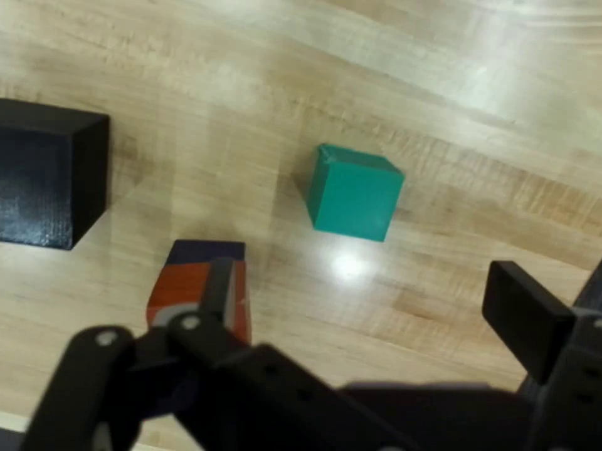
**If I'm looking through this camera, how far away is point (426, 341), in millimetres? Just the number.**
368

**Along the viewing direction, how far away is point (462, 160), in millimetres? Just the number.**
317

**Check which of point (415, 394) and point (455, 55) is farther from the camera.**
point (455, 55)

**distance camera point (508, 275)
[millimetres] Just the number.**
148

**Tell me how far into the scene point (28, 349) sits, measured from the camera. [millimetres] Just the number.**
345

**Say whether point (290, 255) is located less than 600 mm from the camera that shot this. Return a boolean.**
True

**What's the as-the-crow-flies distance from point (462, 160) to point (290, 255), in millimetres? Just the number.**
134

